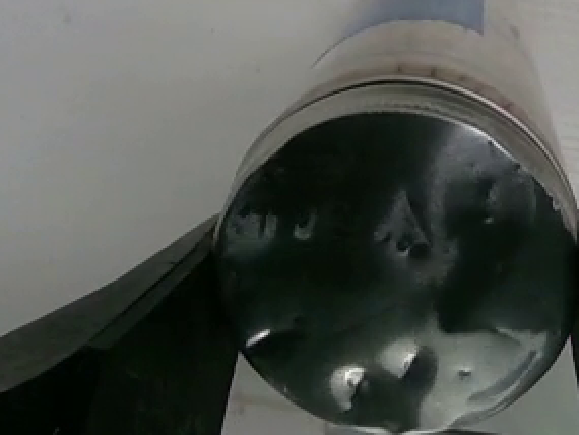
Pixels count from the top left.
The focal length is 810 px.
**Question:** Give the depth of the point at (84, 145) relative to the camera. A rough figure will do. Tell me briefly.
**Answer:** The point at (84, 145) has a depth from the camera of 0.31 m.

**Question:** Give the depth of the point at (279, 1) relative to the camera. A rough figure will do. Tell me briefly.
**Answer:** The point at (279, 1) has a depth from the camera of 0.27 m.

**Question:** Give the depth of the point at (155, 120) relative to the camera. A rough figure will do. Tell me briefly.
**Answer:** The point at (155, 120) has a depth from the camera of 0.30 m.

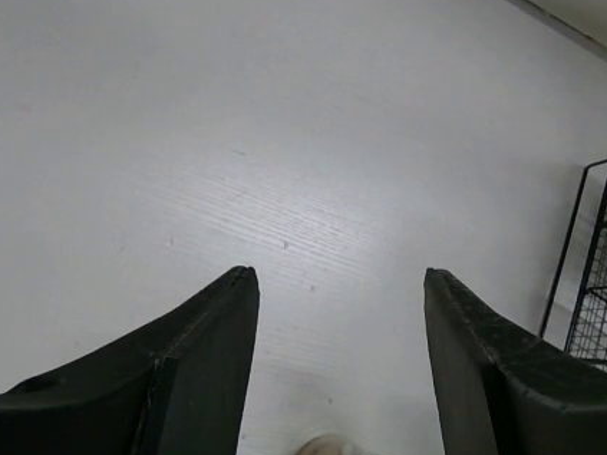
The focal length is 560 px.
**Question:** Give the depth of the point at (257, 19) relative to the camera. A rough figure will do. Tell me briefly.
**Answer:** The point at (257, 19) has a depth from the camera of 0.47 m.

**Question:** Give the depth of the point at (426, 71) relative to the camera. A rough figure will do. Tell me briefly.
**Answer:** The point at (426, 71) has a depth from the camera of 0.53 m.

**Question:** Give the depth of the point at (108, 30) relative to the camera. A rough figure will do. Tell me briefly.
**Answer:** The point at (108, 30) has a depth from the camera of 0.43 m.

